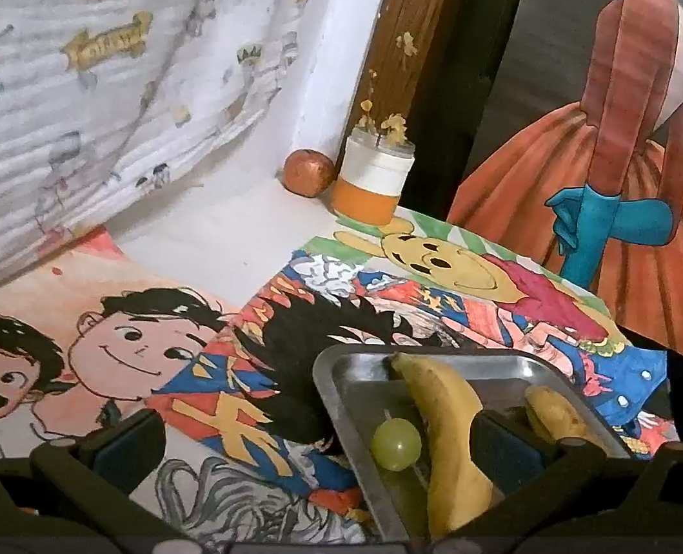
[request] What is the distance between the camera and point (x=11, y=254)?
A. 0.136 m
B. 0.222 m
[reply] B
[request] Quick one: how much further out is point (x=278, y=247) than point (x=122, y=214)?
A. 0.086 m
B. 0.059 m
C. 0.180 m
D. 0.125 m
[reply] A
[request] Say the depth of point (x=279, y=297).
A. 0.349 m
B. 0.930 m
C. 0.570 m
[reply] A
[request] For this image, determine the depth of point (x=280, y=304).
A. 0.503 m
B. 0.740 m
C. 0.232 m
D. 0.342 m
[reply] D
[request] distance camera point (x=75, y=160)
A. 0.128 m
B. 0.241 m
[reply] B
